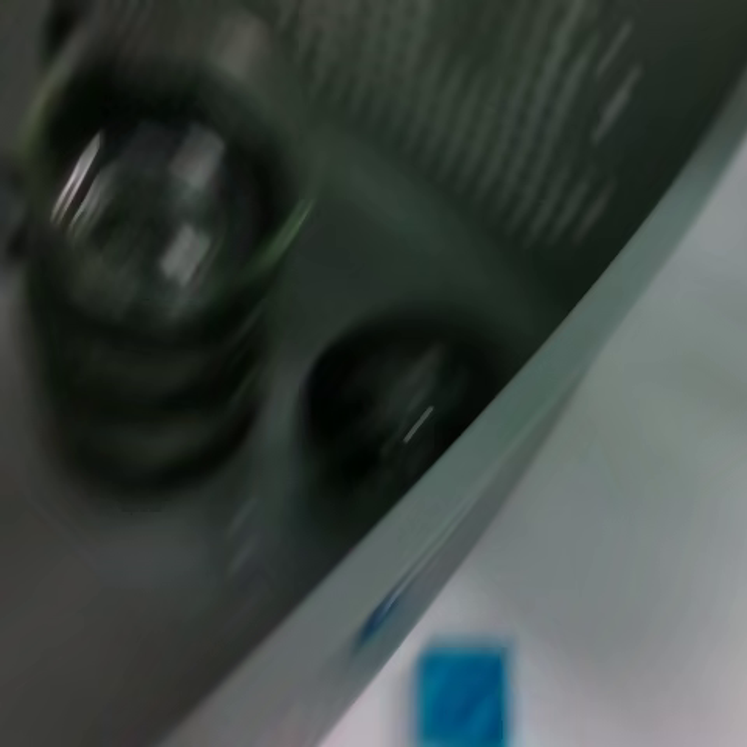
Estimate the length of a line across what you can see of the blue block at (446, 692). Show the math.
Actual size ~ 3.3 cm
Edge pixels: (413, 692), (509, 692)
Size in pixels = 509 - 413 = 96 px
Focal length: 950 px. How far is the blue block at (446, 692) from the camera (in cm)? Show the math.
Distance = focal length * actual size / size in pixels = 950 * 3.3 / 96 = 32.7 cm
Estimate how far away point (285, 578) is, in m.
0.332
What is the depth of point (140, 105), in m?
0.278
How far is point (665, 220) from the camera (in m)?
0.240
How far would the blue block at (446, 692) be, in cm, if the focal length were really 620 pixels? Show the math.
Distance = focal length * actual size / size in pixels = 620 * 3.3 / 96 = 21.3 cm
